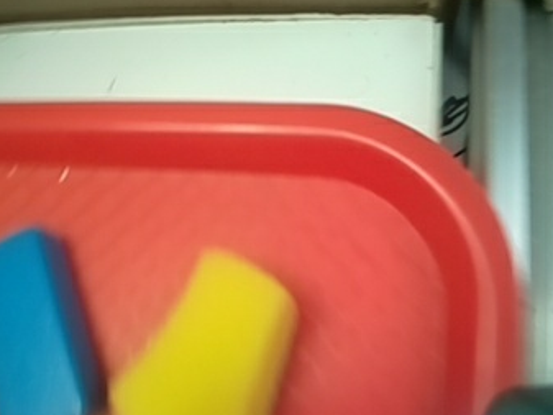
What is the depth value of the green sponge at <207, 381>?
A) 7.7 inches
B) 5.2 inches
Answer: B)
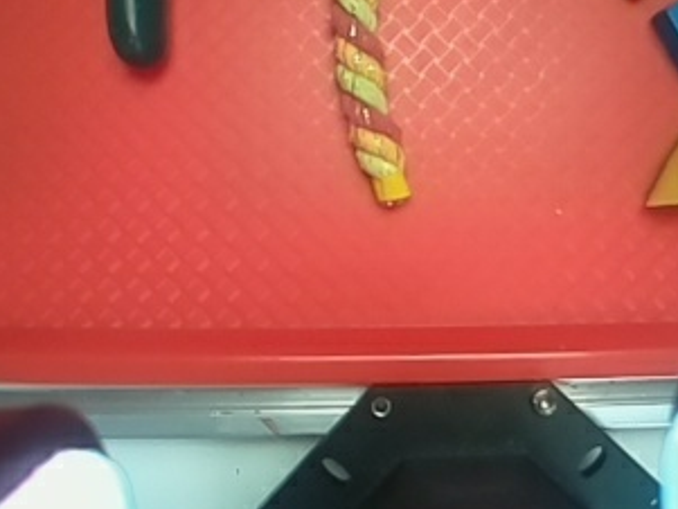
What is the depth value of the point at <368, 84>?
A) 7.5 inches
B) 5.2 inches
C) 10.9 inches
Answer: C)
